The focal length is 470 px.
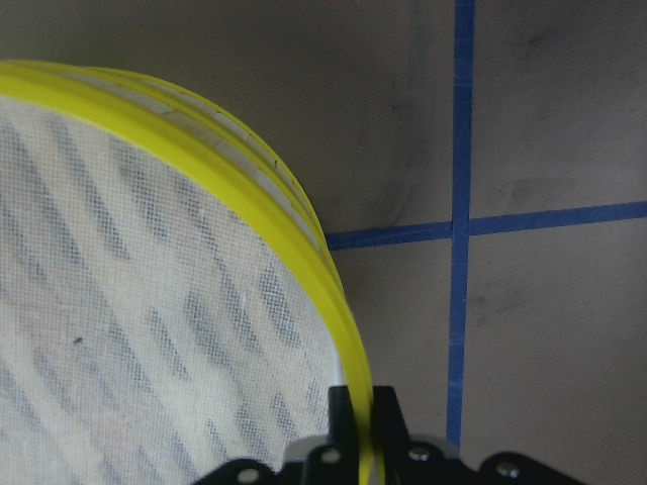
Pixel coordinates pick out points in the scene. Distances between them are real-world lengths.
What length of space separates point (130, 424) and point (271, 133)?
5.65 inches

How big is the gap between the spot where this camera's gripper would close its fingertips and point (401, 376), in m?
0.136

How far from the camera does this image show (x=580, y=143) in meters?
0.254

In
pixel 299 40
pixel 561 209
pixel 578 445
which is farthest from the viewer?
pixel 578 445

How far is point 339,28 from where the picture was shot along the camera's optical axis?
0.726 feet

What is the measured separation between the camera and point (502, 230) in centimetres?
26.5

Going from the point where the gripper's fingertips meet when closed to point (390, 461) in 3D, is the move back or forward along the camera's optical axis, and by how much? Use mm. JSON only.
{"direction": "back", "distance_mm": 42}

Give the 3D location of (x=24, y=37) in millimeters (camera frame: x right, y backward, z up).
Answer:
(-137, -208, 90)

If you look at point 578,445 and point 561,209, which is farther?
point 578,445

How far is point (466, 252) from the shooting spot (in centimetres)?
26.6

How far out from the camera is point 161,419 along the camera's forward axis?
0.181 metres

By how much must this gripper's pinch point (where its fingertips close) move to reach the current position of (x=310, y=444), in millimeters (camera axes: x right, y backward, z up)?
(-16, 35, 5)

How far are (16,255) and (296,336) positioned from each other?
0.099 meters

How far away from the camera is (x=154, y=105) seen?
0.125 m

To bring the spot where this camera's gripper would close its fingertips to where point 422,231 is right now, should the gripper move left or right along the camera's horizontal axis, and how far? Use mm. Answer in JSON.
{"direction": "right", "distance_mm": 41}

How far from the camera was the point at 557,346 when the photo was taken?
0.295m

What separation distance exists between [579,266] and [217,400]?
0.221m

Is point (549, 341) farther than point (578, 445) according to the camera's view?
No

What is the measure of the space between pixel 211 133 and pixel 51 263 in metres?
0.076

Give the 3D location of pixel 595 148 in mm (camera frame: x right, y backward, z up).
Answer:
(146, -255, 50)

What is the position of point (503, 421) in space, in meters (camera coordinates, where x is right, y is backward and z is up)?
(0.116, -0.310, -0.121)

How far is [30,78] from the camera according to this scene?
0.365ft

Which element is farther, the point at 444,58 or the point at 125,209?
the point at 444,58

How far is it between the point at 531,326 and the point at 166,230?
22.9 cm

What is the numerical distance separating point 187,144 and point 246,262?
55mm

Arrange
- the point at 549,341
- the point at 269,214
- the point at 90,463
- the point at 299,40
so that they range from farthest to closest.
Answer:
1. the point at 549,341
2. the point at 299,40
3. the point at 90,463
4. the point at 269,214

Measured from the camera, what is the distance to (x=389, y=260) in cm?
26.3
